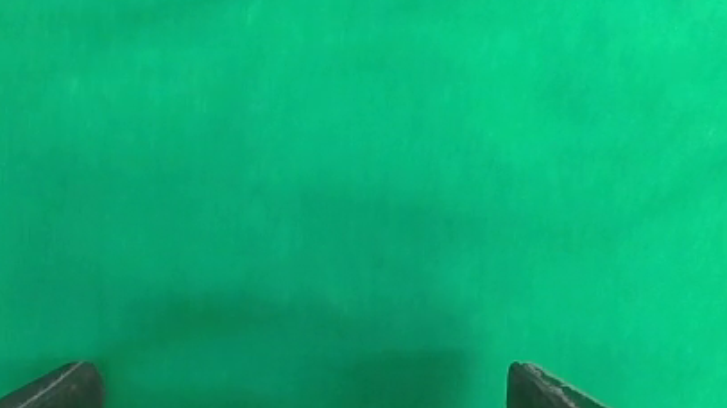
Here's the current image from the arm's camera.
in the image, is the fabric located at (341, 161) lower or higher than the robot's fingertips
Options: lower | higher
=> higher
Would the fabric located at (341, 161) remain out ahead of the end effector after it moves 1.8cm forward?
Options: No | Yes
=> Yes
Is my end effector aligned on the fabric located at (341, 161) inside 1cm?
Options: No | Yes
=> No
